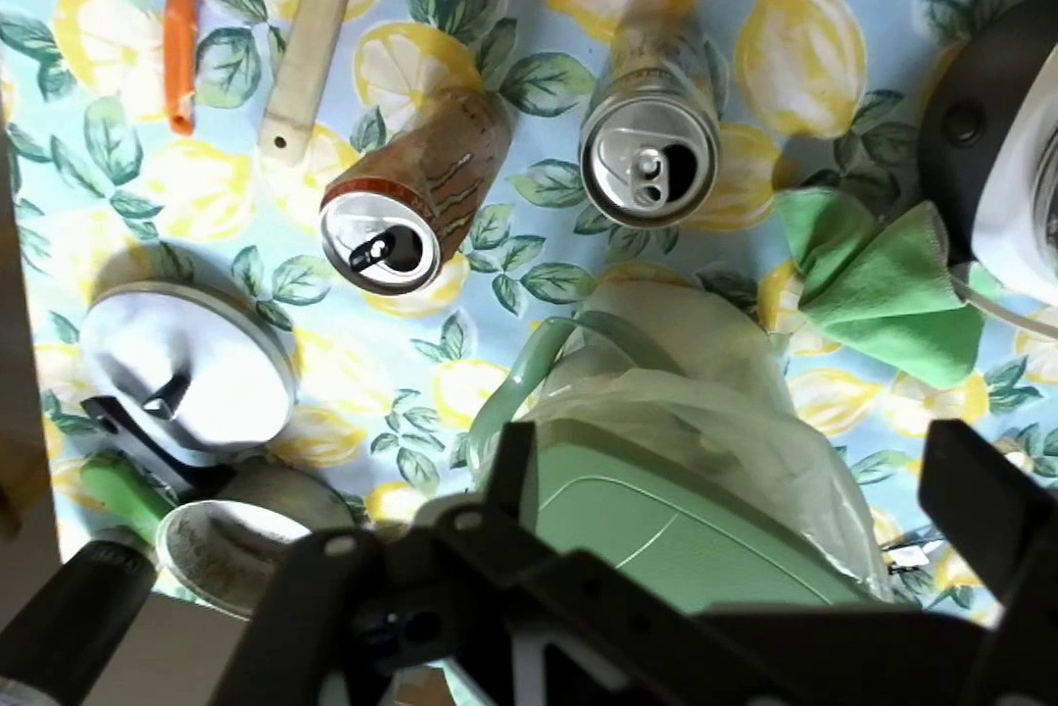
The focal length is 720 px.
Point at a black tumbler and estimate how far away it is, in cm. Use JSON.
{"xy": [65, 618], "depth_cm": 61.2}
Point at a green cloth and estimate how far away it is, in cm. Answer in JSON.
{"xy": [880, 295], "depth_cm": 42.6}
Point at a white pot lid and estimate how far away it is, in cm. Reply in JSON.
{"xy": [189, 367], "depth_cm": 53.4}
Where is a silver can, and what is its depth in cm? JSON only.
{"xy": [651, 161], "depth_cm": 28.2}
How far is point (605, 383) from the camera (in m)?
0.32
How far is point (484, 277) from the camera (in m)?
0.49
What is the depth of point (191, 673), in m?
1.39
